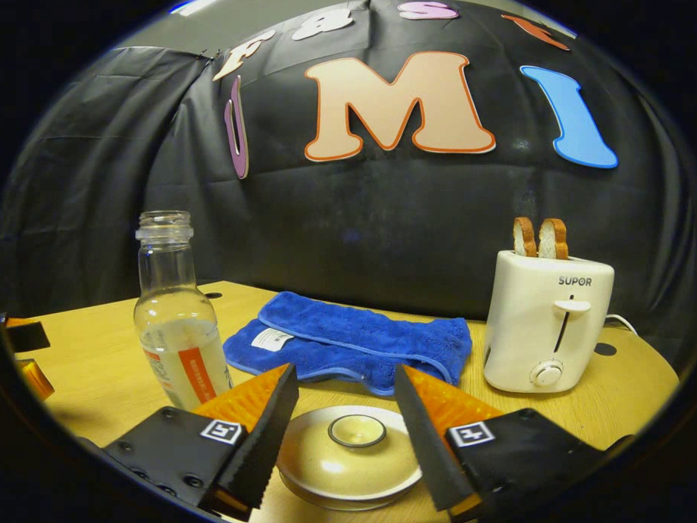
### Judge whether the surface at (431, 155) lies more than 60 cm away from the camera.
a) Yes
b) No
b

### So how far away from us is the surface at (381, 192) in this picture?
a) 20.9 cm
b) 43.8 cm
b

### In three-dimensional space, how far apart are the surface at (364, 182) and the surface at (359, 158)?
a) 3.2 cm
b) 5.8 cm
b

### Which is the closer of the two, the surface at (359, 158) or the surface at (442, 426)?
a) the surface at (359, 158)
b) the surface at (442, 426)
b

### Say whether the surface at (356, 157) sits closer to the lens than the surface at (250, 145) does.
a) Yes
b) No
a

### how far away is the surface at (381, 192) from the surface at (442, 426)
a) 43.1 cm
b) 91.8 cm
a

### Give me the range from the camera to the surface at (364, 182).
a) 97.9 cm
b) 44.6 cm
b

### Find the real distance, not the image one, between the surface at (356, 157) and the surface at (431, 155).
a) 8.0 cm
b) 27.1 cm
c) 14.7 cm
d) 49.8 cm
c

